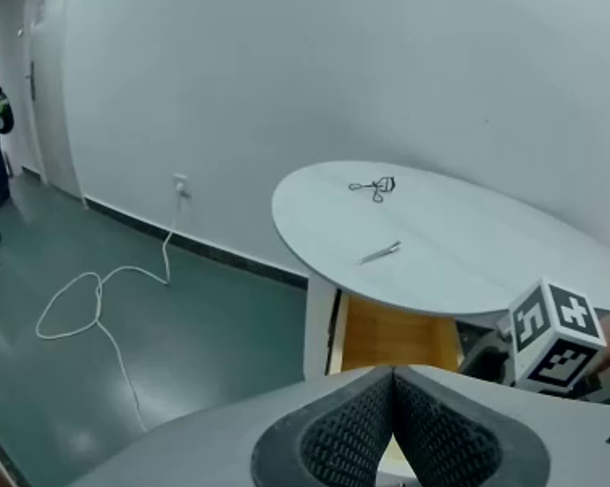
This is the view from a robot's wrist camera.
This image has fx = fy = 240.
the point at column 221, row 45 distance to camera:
82.2 centimetres.
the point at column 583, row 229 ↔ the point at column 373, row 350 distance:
99.4 centimetres.
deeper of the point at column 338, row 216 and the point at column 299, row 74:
The point at column 299, row 74.
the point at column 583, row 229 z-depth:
56.0 centimetres.
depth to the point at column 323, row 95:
77.9 centimetres.
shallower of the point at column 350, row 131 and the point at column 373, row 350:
The point at column 373, row 350.
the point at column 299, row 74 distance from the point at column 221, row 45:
35.8 centimetres.
